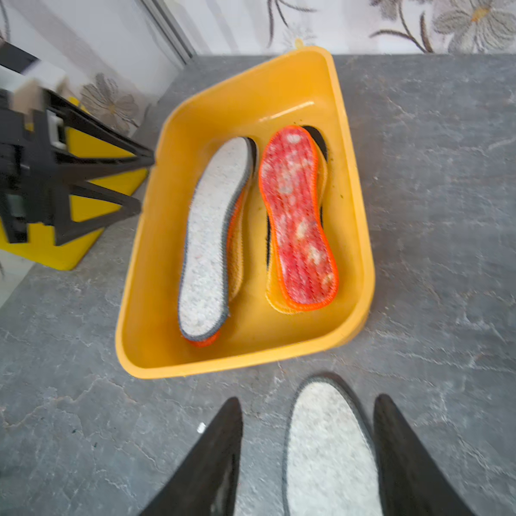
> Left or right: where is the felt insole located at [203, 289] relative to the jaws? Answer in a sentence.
To grasp the felt insole located at [203, 289], the jaws have to slide left.
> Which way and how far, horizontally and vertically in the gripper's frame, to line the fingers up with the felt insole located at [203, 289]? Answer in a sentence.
Aligning the claw with the felt insole located at [203, 289] in gripper coordinates takes 10.5 cm left and 8.0 cm down.
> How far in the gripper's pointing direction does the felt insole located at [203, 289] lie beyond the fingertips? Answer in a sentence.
The approach depth from the fingertips to the felt insole located at [203, 289] is about 19.0 cm.
